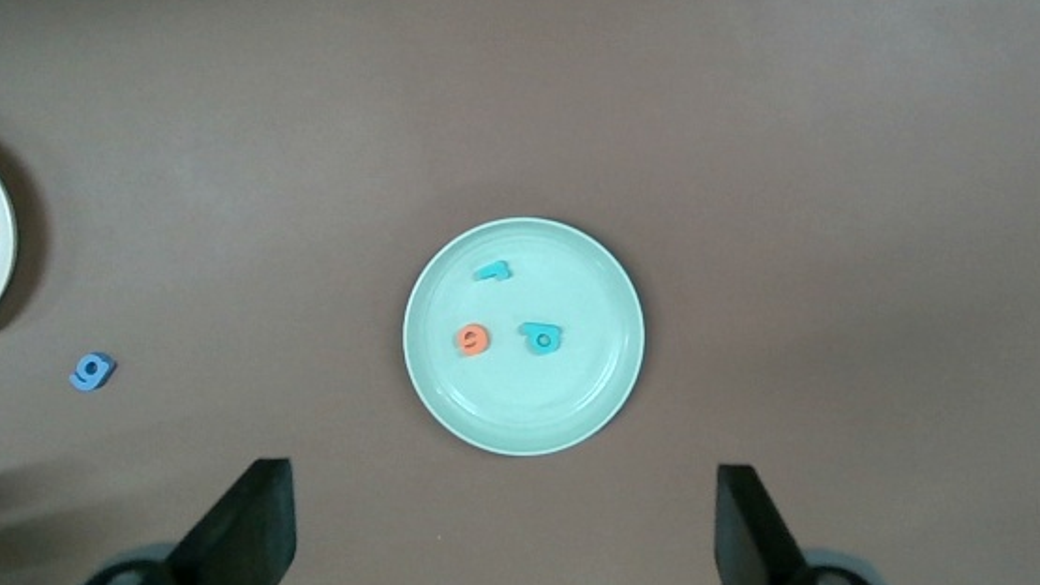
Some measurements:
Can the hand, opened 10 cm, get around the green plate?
No.
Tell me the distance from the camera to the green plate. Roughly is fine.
~62 cm.
